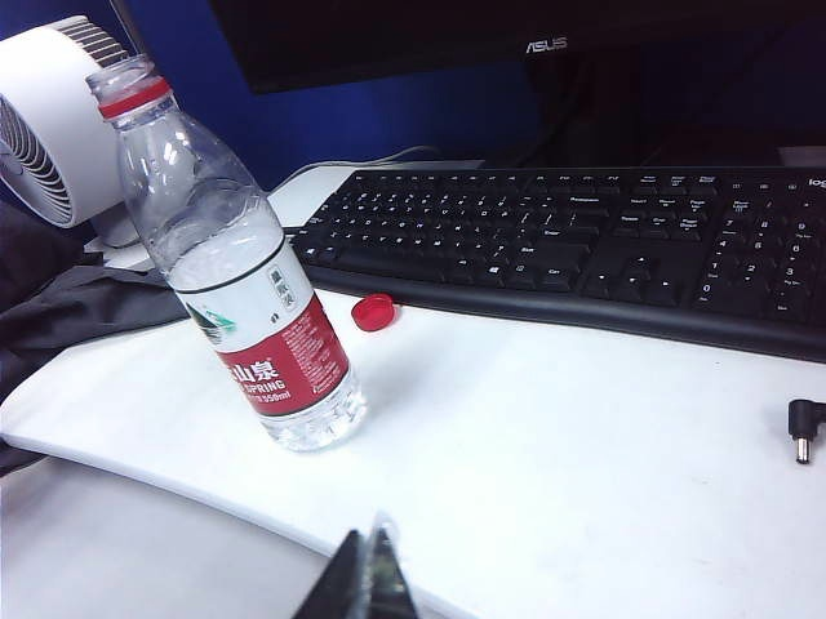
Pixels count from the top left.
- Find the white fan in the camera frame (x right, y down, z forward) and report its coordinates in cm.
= [-36.4, -14.4, 59.3]
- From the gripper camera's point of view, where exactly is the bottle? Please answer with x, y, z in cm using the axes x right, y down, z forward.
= [-9.7, -3.7, 26.9]
